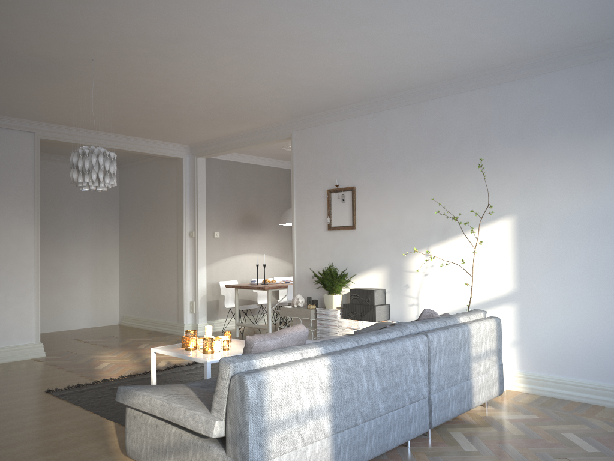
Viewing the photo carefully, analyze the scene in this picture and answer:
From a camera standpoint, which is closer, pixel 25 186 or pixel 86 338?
pixel 25 186

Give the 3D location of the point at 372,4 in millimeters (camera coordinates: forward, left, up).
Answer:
(3397, -420, 1496)

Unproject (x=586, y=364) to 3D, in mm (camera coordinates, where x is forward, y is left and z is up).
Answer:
(4197, -2208, -987)

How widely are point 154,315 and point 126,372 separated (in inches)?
118

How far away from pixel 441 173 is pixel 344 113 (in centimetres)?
139

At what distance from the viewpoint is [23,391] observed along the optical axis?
4.76 m

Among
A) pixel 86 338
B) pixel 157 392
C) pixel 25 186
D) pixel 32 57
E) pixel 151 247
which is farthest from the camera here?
pixel 151 247

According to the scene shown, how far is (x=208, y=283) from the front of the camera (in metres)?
8.12

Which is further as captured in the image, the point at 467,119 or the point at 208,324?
the point at 208,324

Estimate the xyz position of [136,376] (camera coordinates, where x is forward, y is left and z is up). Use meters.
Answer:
(5.22, 1.68, -1.35)

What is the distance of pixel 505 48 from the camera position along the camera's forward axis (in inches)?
164

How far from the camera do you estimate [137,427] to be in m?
2.87

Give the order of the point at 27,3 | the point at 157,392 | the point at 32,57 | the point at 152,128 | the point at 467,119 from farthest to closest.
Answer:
1. the point at 152,128
2. the point at 467,119
3. the point at 32,57
4. the point at 27,3
5. the point at 157,392

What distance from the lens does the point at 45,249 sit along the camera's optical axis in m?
8.30

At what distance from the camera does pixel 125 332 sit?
8.16 meters

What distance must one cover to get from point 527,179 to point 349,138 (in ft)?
6.65

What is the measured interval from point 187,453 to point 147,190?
6.56 meters

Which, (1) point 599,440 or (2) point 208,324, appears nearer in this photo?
(1) point 599,440

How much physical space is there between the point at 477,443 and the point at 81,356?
4.77 meters

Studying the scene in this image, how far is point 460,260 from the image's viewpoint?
4943mm

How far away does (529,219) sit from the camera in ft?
14.8

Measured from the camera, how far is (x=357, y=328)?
5422 mm

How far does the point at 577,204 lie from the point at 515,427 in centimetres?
183
